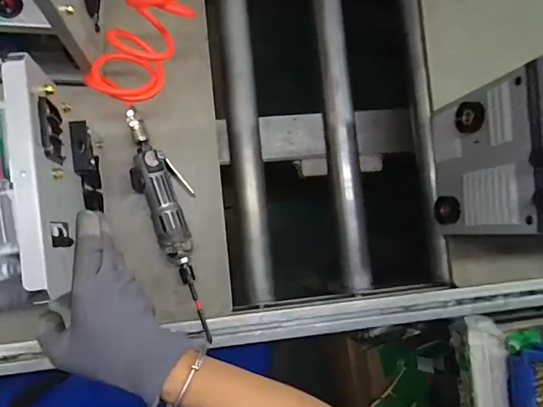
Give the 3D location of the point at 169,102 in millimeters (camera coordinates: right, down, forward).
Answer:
(-141, -138, 576)

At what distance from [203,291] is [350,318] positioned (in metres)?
0.22

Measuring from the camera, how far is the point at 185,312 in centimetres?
56.4

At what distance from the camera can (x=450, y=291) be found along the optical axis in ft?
2.17

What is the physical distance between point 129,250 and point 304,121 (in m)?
0.45

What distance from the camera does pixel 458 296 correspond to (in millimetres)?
663

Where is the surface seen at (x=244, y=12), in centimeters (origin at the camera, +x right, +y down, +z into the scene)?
(-4.2, -28.6, 63.5)

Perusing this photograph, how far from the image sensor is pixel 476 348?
24.49 inches

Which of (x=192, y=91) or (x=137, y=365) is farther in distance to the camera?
(x=192, y=91)

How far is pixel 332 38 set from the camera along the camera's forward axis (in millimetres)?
664

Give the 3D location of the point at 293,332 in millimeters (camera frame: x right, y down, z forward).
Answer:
(30, 181, 599)

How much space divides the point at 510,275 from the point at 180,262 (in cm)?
54.1

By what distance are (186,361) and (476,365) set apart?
466 mm

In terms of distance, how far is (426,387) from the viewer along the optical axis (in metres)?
0.93

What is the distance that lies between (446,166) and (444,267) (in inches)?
6.19

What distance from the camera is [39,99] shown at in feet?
1.01

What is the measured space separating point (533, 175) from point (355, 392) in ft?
2.61

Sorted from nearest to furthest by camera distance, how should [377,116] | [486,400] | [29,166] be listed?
[29,166], [486,400], [377,116]

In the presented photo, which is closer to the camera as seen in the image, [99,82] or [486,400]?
[99,82]

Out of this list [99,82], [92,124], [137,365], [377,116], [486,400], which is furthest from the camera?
[377,116]

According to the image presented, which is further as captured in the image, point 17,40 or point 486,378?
point 486,378

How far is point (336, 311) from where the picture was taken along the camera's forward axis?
60.6cm

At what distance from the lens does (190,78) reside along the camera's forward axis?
1.904 feet
